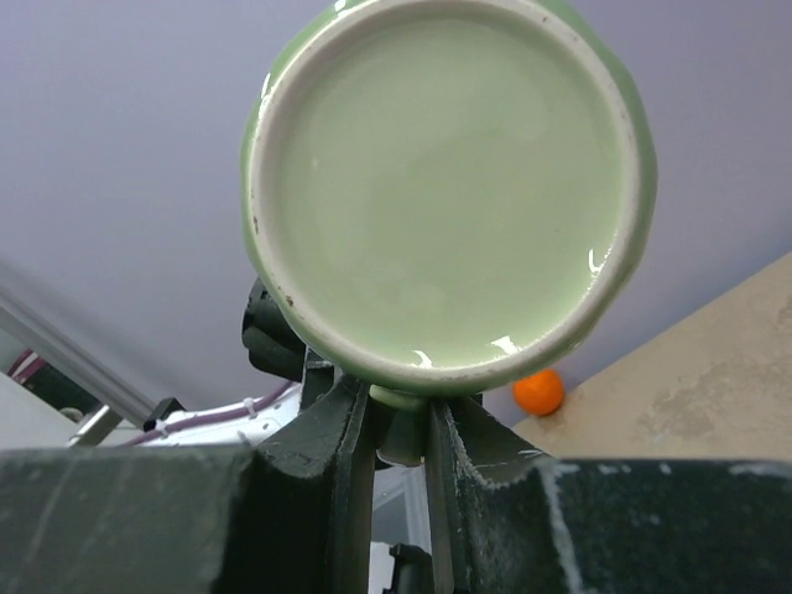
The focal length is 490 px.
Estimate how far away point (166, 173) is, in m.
0.607
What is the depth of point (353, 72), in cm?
8.2
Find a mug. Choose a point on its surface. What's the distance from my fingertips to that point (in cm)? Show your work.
Where the fingertips would meet: at (401, 363), depth ≈ 14.9 cm
Mug: at (449, 163), depth ≈ 8.6 cm
Forward = object depth - fingertip depth = 8.6 - 14.9 = -6.3 cm
Right of the fingertips ≈ 0.9 cm
Down from the fingertips ≈ -4.3 cm
Distance = √(forward² + right² + down²) = √((-6.3)² + 0.9² + (-4.3)²) = 7.7 cm
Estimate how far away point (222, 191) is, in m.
0.621
